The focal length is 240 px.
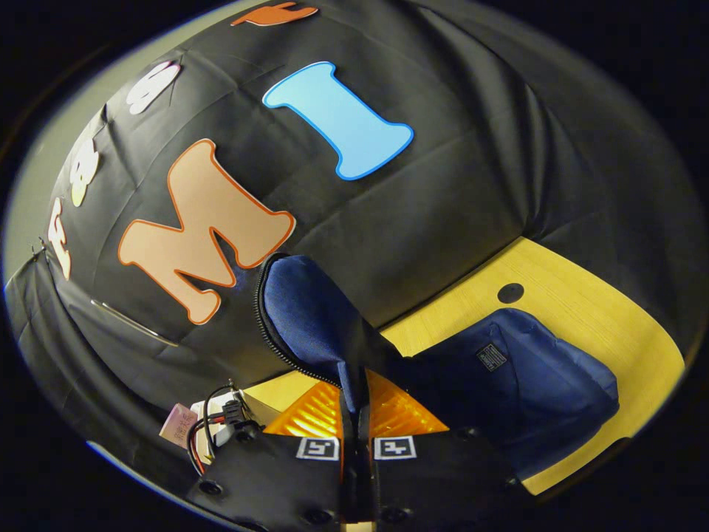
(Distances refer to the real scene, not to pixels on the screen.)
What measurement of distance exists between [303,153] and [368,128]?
0.379 feet

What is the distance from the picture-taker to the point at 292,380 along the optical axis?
21.93 inches

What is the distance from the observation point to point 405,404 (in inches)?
3.57

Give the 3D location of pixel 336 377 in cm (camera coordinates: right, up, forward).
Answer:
(-0.9, -6.2, 10.4)

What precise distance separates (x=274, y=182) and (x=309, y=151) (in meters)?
0.082

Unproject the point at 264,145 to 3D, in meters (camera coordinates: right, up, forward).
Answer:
(-0.151, 0.228, 0.326)

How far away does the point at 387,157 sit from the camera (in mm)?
349

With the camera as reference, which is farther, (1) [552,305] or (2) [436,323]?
(2) [436,323]

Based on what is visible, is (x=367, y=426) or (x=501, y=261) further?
(x=501, y=261)

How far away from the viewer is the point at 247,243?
1.254 ft

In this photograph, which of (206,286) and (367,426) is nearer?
(367,426)

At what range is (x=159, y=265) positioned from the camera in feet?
1.201

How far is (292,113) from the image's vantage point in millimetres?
310

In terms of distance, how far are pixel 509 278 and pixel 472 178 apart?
0.226m

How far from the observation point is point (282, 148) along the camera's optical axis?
33.2 centimetres

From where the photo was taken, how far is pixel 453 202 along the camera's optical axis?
388mm

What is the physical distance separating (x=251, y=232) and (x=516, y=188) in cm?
52.2

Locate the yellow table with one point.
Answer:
(586, 303)
